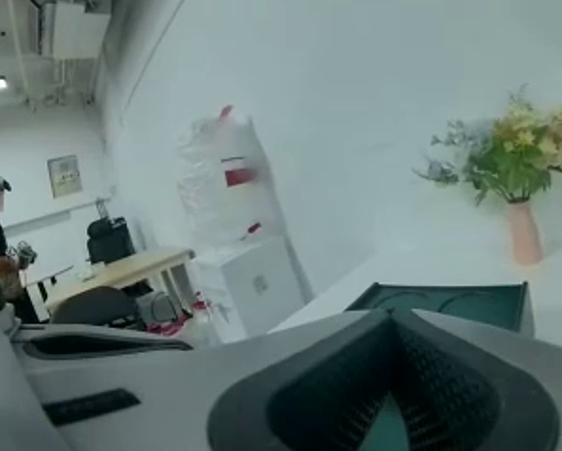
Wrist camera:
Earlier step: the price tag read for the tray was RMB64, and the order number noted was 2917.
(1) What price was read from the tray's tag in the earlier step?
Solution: The price read from the tray's tag was RMB64.
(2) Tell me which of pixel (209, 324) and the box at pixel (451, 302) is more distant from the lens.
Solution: pixel (209, 324)
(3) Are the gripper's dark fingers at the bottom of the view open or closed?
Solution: Closed, or nearly so
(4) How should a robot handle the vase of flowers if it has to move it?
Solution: Grip the vase gently and keep it upright
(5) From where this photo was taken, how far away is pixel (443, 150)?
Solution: 49.4 centimeters
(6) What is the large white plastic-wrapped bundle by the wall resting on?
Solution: The wrapped bundle is resting on a white box.
